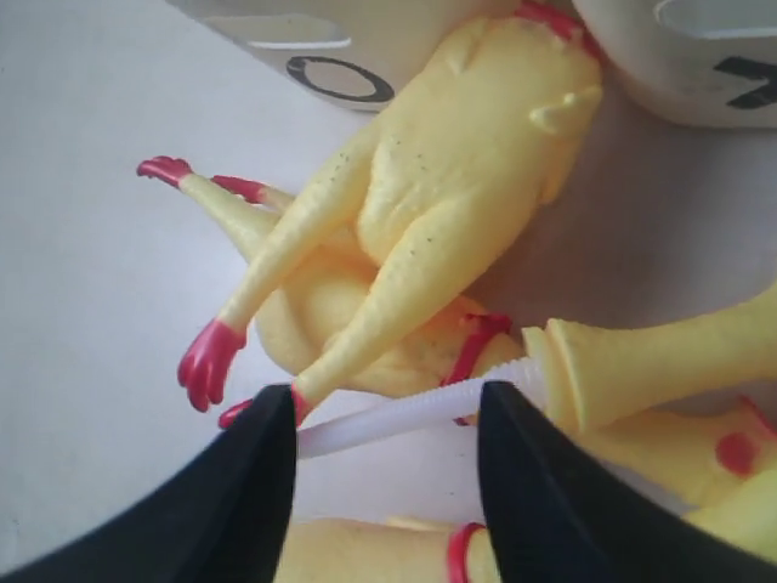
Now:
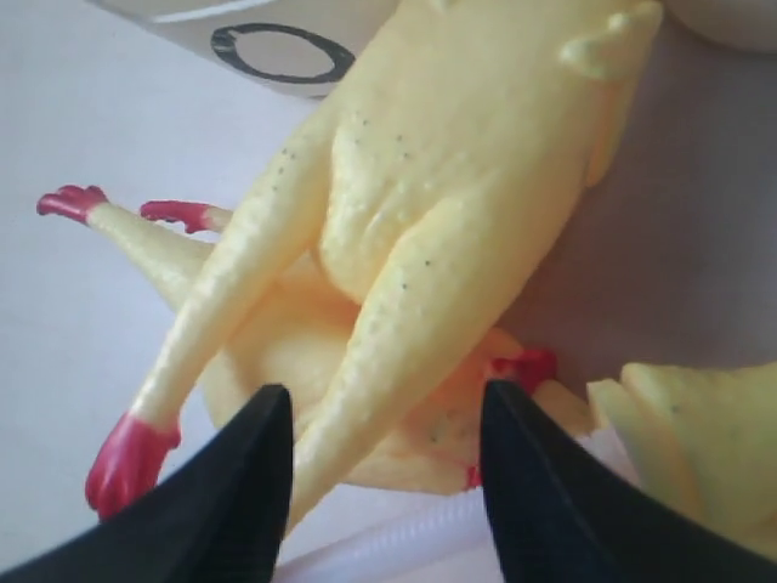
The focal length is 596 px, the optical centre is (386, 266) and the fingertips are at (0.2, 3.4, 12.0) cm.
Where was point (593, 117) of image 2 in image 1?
[547, 159]
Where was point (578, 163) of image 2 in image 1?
[535, 188]
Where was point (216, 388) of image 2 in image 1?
[270, 314]
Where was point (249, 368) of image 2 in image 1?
[296, 301]
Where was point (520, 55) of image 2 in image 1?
[504, 112]
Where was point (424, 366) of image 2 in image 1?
[419, 306]
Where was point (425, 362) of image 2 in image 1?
[420, 303]
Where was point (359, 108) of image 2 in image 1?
[395, 132]
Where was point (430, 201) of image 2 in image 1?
[435, 199]
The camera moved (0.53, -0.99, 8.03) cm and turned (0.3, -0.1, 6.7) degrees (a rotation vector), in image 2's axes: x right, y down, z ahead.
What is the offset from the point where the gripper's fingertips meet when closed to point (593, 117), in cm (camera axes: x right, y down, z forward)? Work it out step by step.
Match in image 1: (547, 159)
Lens distortion: small
Without the rotation = (547, 159) rotated by (-0.3, 0.1, -6.7) degrees = (535, 144)
Disparity in x = 535 − 593 = -58 px
Pixels from centre = 535 − 386 = 149 px
Depth = (focal length × move right − pixels from centre × move ahead) / disparity = (596 × 0.53 − 149 × 8.03) / (-58) = (315.88 − 1196.47) / (-58) = -880.59 / (-58) = 15.2 cm
Right of the camera = (x − centre x) × depth / focal length = (593 − 386) × 15.2 / 596 = 5.3 cm
Down from the camera = (y − centre y) × depth / focal length = (117 − 266) × 15.2 / 596 = -3.8 cm
From the fingertips = (right, down, depth) − fingertips = (5.3, -3.8, 15.2) − (0.2, 3.4, 12.0) = (5.1, -7.2, 3.2) cm
Between the fingers? no
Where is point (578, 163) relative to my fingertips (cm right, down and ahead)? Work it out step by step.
Match in image 1: (535, 188)
Lens distortion: small
Without the rotation = (535, 188) rotated by (-0.3, 0.1, -6.7) degrees = (526, 174)
Disparity in x = 526 − 578 = -52 px
Pixels from centre = 526 − 386 = 140 px
Depth = (focal length × move right − pixels from centre × move ahead) / disparity = (596 × 0.53 − 140 × 8.03) / (-52) = (315.88 − 1124.2) / (-52) = -808.32 / (-52) = 15.5 cm
Right of the camera = (x − centre x) × depth / focal length = (578 − 386) × 15.5 / 596 = 5.0 cm
Down from the camera = (y − centre y) × depth / focal length = (163 − 266) × 15.5 / 596 = -2.7 cm
From the fingertips = (right, down, depth) − fingertips = (5.0, -2.7, 15.5) − (0.2, 3.4, 12.0) = (4.8, -6.1, 3.5) cm
Between the fingers? no
